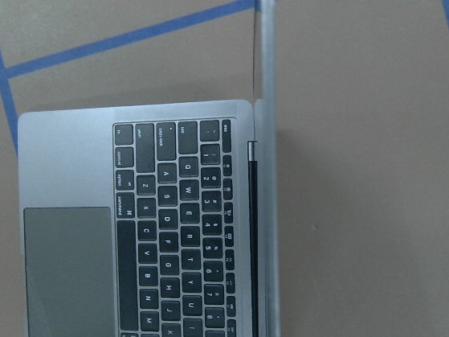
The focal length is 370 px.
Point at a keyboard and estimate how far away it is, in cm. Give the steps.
Pixel: (179, 303)
Edge pixels: (117, 255), (233, 251)
Size in the image = √((233 − 117)² + (255 − 251)²) = 116 px
True size ≈ 8.4 cm
Distance = focal length × true size ÷ size in the image = 370 × 8.4 ÷ 116 = 26.8 cm
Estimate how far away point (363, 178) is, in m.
0.33
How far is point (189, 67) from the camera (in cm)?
33.4
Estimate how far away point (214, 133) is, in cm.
25.2
